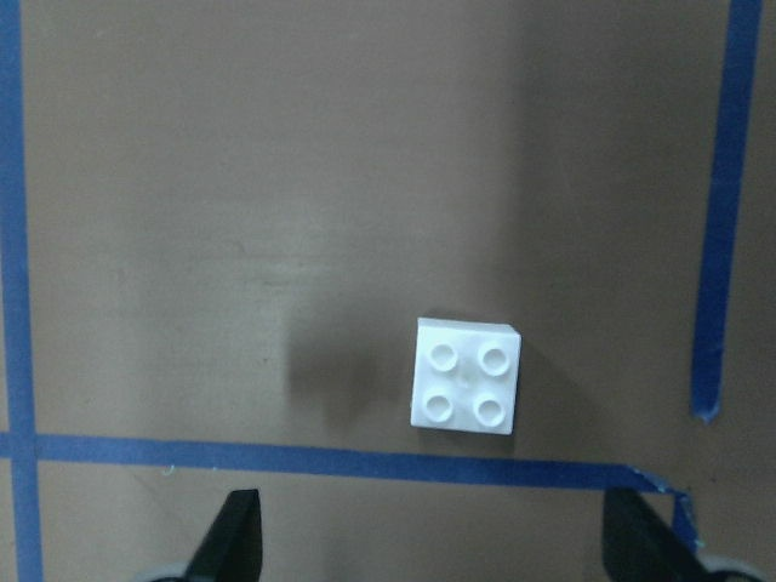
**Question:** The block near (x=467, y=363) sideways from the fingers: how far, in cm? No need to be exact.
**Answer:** 1 centimeter to the right.

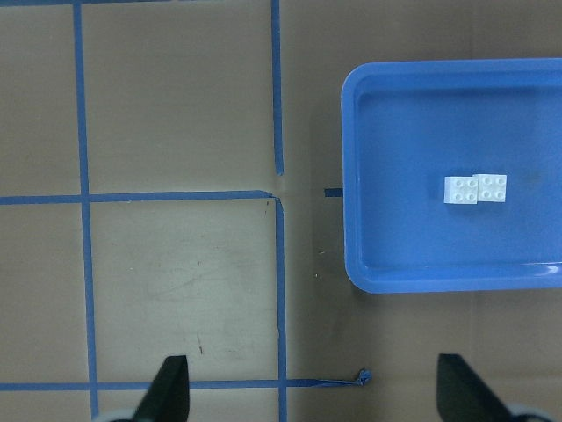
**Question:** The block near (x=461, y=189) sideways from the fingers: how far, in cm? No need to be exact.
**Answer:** 20 centimeters to the right.

